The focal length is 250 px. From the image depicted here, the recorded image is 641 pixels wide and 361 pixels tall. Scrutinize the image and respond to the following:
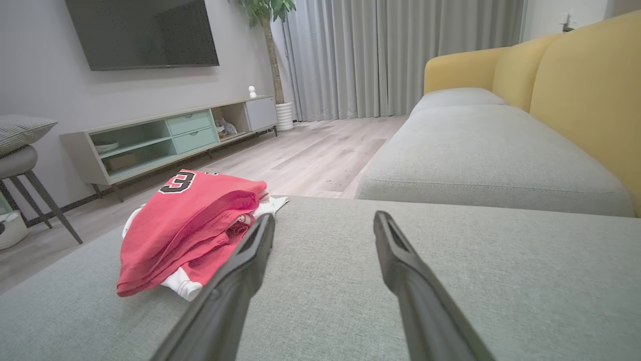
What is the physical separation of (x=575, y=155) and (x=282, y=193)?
122.8 cm

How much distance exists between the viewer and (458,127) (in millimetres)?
845

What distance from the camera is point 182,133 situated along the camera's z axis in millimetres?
2042

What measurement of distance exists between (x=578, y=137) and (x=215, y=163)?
241.3 cm

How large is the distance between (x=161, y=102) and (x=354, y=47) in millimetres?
2510

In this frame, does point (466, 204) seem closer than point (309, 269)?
No

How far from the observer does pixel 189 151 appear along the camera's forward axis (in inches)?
83.38

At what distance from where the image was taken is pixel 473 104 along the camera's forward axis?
4.684ft

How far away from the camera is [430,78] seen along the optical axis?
258.8 cm

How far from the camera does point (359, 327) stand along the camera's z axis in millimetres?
204

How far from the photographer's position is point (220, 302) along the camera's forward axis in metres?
0.065

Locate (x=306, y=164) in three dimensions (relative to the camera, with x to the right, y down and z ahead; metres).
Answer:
(-0.117, -0.285, 1.930)

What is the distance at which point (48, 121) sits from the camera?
1296 millimetres

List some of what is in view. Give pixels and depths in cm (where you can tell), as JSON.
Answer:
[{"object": "wall-mounted television", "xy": [142, 33], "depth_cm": 189.7}, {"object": "potted plant", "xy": [265, 10]}, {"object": "jersey", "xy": [185, 225], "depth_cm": 29.5}]

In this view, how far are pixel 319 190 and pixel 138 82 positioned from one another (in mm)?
1849

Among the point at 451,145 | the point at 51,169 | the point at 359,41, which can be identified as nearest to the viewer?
the point at 451,145

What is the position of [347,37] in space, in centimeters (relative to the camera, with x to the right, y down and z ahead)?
(35.4, -220.5, 331.0)

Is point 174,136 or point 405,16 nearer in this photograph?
point 174,136
